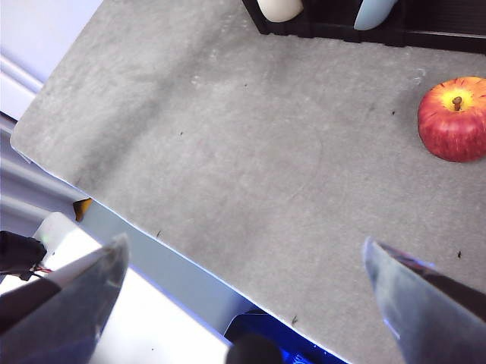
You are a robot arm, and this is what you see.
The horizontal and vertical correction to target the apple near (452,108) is 0.18 metres right and 0.02 metres up.
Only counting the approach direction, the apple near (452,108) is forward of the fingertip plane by 0.19 metres.
